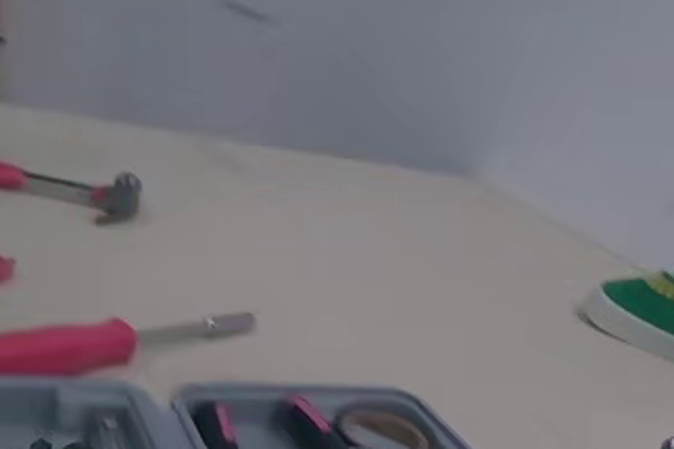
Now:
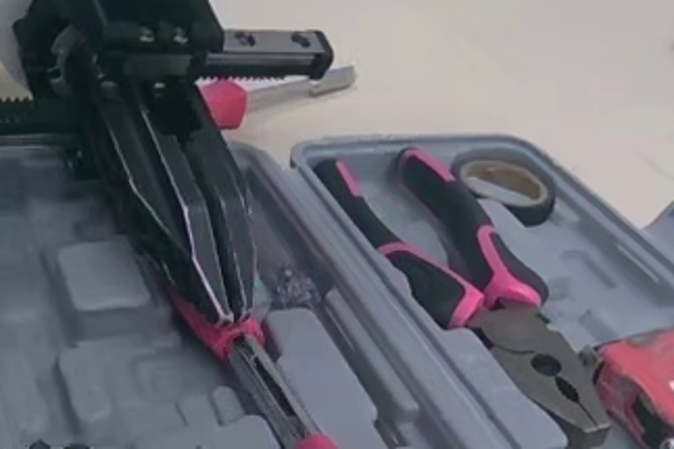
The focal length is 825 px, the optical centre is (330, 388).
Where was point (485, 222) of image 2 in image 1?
out of view
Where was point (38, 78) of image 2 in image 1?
moved
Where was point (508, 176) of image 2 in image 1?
[391, 427]
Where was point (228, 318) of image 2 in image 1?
out of view
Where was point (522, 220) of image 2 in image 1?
out of view
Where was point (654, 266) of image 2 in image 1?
out of view
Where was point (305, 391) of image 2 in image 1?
out of view
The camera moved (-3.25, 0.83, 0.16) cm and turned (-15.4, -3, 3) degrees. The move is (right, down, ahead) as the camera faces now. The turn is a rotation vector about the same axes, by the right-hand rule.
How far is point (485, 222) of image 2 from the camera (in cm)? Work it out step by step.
Match in image 1: out of view, so can't triangulate
Estimated depth: about 29.1 cm
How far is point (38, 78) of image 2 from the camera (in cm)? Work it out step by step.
Match in image 1: it moved, so can't triangulate
Estimated depth: about 25.1 cm
